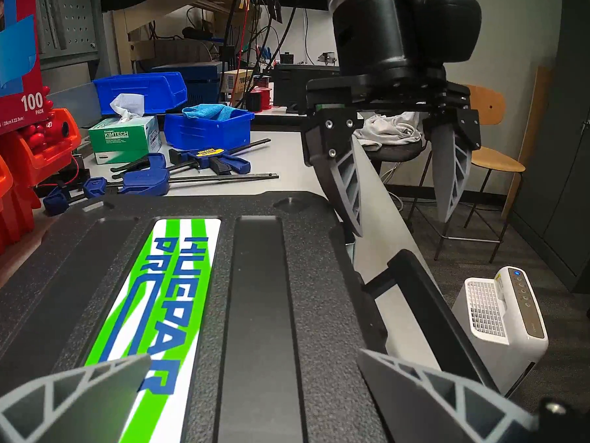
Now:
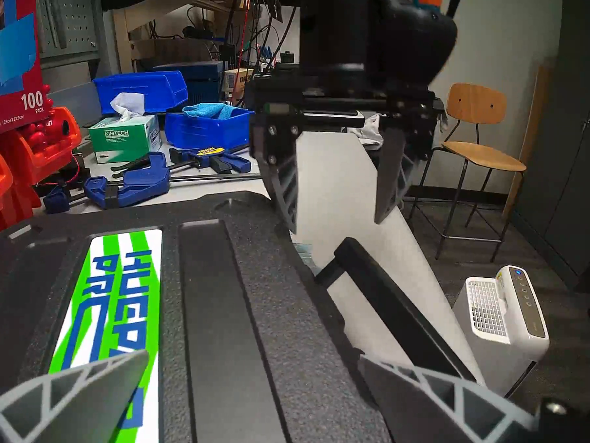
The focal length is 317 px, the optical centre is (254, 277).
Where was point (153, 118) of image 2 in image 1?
[153, 119]
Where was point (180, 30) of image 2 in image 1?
[179, 31]
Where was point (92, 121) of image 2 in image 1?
[92, 122]
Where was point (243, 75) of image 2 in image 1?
[243, 76]
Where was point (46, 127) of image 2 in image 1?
[46, 128]
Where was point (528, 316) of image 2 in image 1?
[527, 317]
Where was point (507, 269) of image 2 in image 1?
[506, 270]
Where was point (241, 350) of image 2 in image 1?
moved
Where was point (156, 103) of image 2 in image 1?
[155, 104]
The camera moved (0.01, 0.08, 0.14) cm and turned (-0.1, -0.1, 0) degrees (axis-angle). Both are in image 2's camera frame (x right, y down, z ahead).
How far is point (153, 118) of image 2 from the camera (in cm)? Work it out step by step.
Same point in image 1: (153, 119)
Lens distortion: too large to triangulate
Depth by eye ≈ 66.1 cm
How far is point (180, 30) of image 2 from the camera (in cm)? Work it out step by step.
Same point in image 1: (179, 31)
Lens distortion: too large to triangulate
Depth by eye ≈ 138.5 cm
